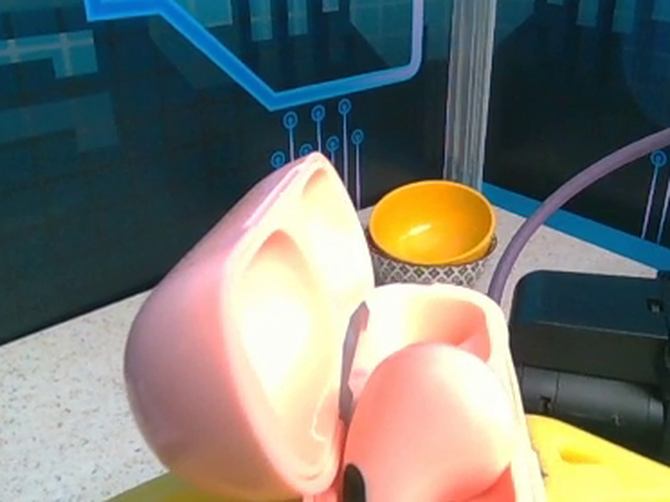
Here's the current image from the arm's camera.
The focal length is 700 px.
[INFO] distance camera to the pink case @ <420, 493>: 6 centimetres
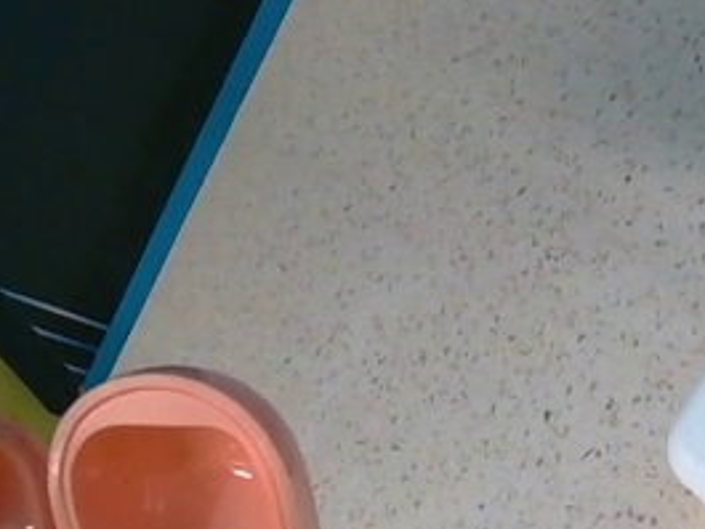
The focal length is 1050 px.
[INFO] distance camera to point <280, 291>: 54 centimetres
